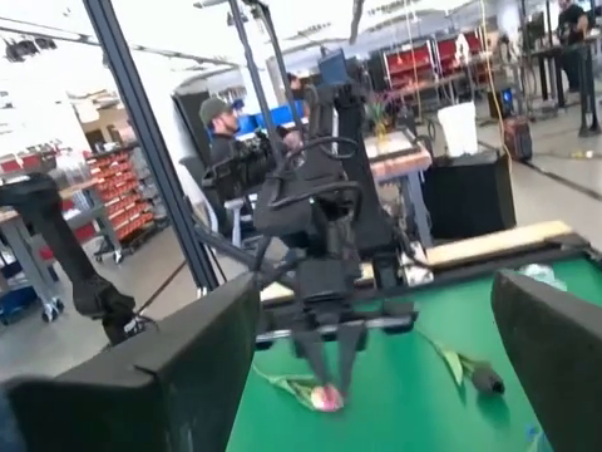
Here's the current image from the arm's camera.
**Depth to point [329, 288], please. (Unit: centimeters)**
38.3

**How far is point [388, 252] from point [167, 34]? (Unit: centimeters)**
439.9

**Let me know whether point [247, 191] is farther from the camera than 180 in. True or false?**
False.

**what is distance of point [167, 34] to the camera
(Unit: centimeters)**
433.5

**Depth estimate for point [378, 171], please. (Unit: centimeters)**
205.1

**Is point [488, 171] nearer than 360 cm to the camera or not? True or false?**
True.

